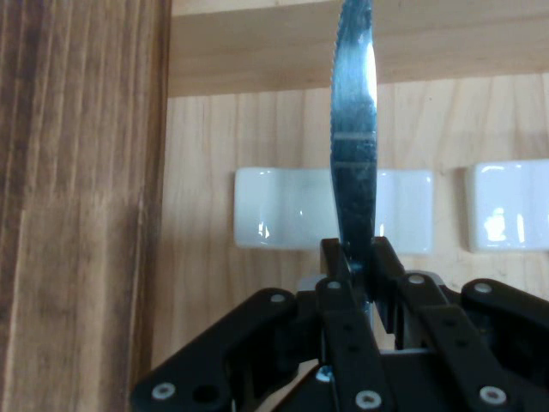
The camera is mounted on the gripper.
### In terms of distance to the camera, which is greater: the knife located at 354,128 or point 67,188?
Point 67,188.

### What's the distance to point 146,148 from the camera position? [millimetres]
194 millimetres.

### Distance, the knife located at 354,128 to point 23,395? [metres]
0.148 metres.

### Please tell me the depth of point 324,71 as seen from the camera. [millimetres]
273 millimetres.

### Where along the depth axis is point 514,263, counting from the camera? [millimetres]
257 millimetres.

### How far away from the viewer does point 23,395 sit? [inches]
7.3 inches.

